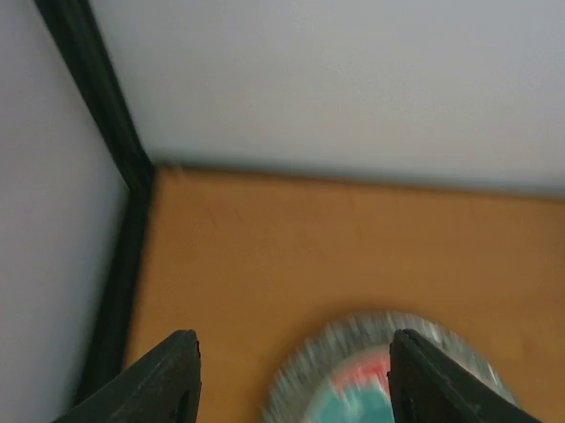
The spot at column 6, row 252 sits 27.3cm from the camera.
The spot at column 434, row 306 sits 41.7cm from the camera.
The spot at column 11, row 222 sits 27.9cm from the camera.
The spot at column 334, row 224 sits 44.9cm from the camera.
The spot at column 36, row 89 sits 29.6cm from the camera.
